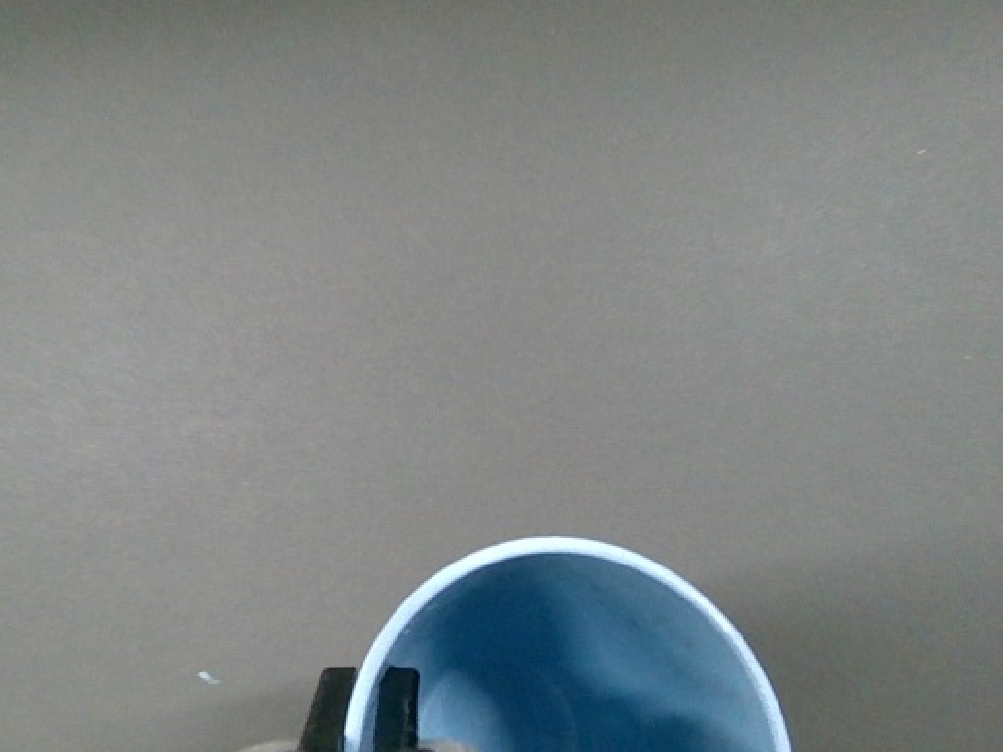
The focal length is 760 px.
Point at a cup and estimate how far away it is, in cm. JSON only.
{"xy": [564, 651], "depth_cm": 19.3}
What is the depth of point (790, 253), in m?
0.309
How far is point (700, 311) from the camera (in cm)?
30.8
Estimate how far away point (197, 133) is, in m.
0.318
